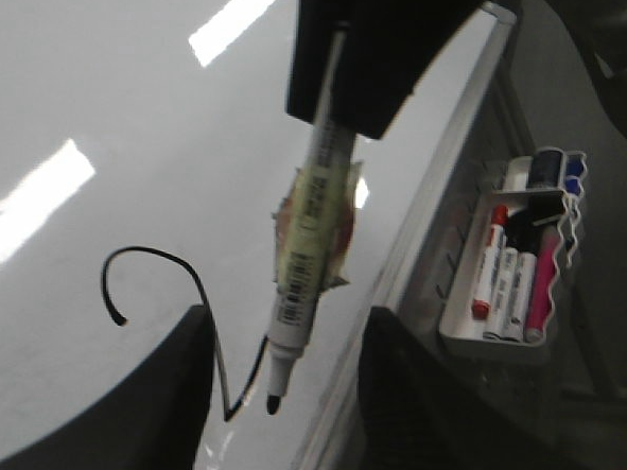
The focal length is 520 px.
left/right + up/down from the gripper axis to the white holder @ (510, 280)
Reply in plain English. The in-plane displacement from the gripper axis to the white holder @ (510, 280) amounts to 202mm to the right and 163mm down.
